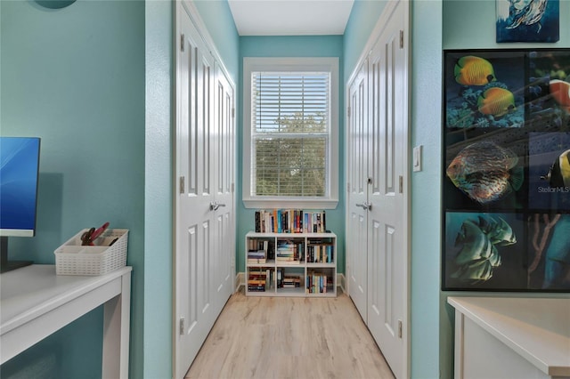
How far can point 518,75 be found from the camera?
960 mm

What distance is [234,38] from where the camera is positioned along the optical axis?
117 inches

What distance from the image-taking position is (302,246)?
119 inches

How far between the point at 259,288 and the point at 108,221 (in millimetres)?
2006

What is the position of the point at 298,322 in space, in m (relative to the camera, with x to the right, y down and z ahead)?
(0.11, 1.04, 2.32)

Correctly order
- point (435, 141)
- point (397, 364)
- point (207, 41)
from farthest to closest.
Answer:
point (207, 41)
point (397, 364)
point (435, 141)

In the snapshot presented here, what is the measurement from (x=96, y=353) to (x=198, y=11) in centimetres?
185

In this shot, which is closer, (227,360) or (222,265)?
(227,360)

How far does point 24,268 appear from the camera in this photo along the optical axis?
1.10m

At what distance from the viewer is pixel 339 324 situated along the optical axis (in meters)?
2.29

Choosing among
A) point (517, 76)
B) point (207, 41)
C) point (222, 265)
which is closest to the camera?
point (517, 76)

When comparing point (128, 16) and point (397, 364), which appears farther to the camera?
point (397, 364)

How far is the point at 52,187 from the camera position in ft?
3.88

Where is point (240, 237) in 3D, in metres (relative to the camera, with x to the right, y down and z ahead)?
(-0.49, 0.53, 3.21)

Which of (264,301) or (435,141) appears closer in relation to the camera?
(435,141)

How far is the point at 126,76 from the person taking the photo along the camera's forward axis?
119cm

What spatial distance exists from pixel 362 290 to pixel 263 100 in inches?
86.6

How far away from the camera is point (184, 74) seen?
1605 mm

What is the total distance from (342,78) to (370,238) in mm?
1890

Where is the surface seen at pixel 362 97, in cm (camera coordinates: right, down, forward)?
(62, -73, 236)

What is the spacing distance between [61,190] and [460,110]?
5.16 ft

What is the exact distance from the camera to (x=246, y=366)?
172 centimetres

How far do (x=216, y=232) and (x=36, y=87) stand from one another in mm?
1415
